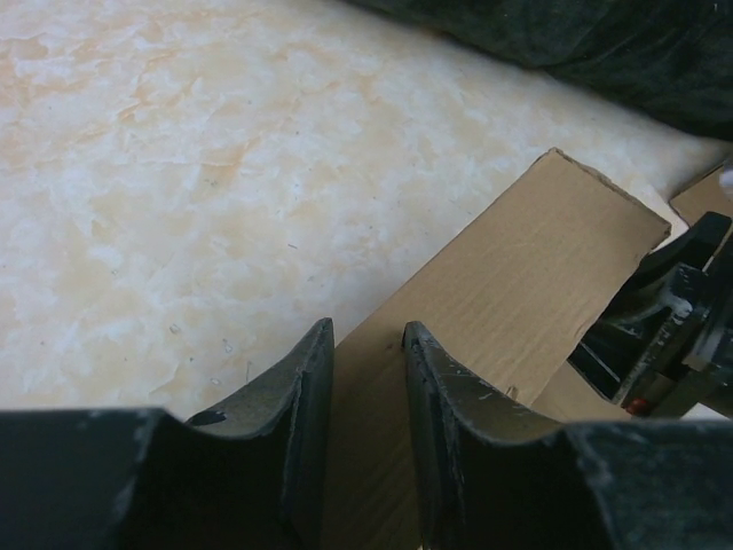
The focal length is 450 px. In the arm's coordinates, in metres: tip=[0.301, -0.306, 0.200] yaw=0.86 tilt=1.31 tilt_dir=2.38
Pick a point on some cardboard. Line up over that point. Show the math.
Cardboard: pixel (512, 292)
Where the gripper would land: (373, 335)
Gap right in the picture: about 0.051 m
Gap up in the picture: about 0.019 m
Picture right, in the arm's axes = (cos(yaw), sin(yaw)) = (cos(0.86), sin(0.86)) = (0.652, 0.758)
Picture up, in the arm's axes = (-sin(yaw), cos(yaw)) = (-0.758, 0.652)
Move = gap right * picture right + gap up * picture up = 0.051 * (0.652, 0.758) + 0.019 * (-0.758, 0.652) = (0.019, 0.051) m
Target = tip + move = (0.301, -0.306) + (0.019, 0.051) = (0.320, -0.255) m
Distance to move = sqrt(0.019^2 + 0.051^2) = 0.054 m
Lined up already (within 0.02 m)? 0.054 >= 0.02, so no
